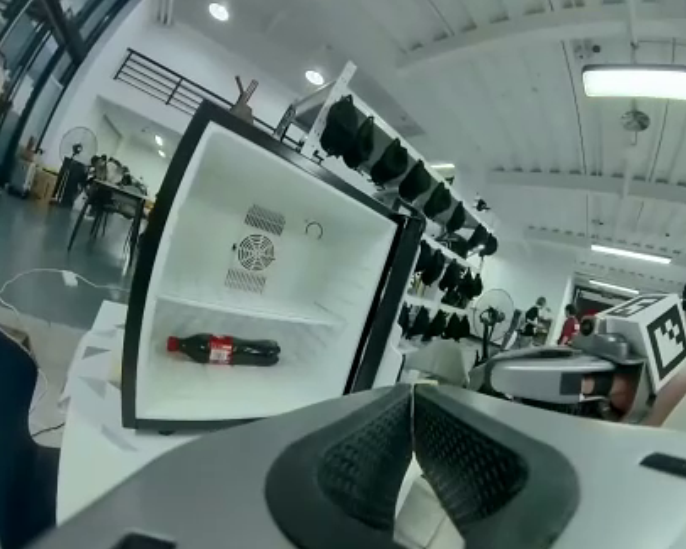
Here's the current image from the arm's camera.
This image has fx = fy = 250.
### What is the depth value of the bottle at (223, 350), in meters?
0.513

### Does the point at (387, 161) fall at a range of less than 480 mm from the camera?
No.

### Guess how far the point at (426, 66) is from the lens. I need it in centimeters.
149.1

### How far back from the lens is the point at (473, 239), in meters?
2.010

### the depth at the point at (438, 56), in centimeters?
135.4

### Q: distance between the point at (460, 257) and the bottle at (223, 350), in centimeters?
191.2

